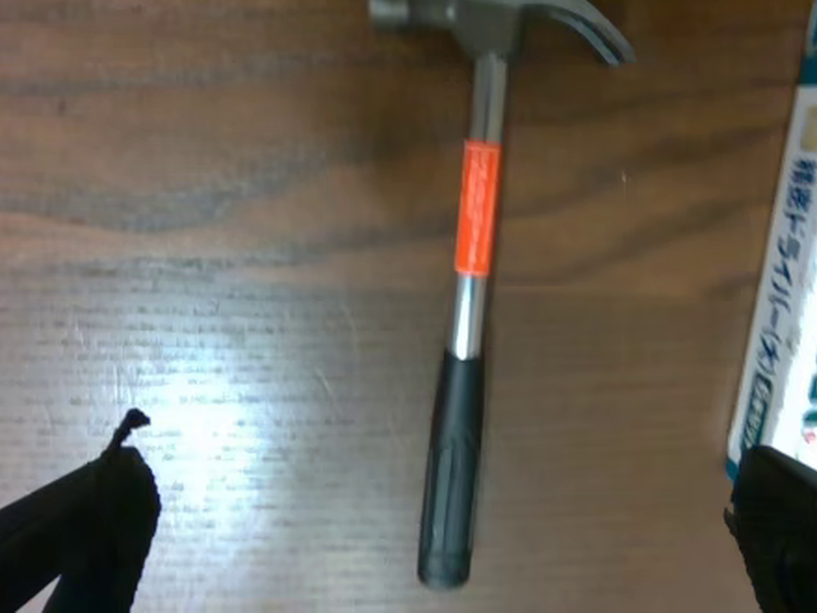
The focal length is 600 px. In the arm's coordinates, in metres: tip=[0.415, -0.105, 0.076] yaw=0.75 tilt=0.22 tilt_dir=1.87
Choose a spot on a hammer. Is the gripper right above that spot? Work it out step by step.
Hammer: at (478, 0)
Going straight down, the gripper lands at: (410, 328)
Gap right in the image ≈ 0.015 m
Gap up in the image ≈ 0.087 m
Image right, in the arm's axes = (cos(yaw), sin(yaw)) = (cos(0.75), sin(0.75)) = (0.732, 0.682)
Image up, in the arm's axes = (-sin(yaw), cos(yaw)) = (-0.682, 0.732)
Move = gap right × image right + gap up × image up = 0.015 × (0.732, 0.682) + 0.087 × (-0.682, 0.732) = (-0.048, 0.074) m
New position = tip + move = (0.415, -0.105) + (-0.048, 0.074) = (0.367, -0.031) m
Length of the move = √((-0.048)² + 0.074²) = 0.088 m
Lined up (within 0.02 m)? 0.088 ≥ 0.02, so no
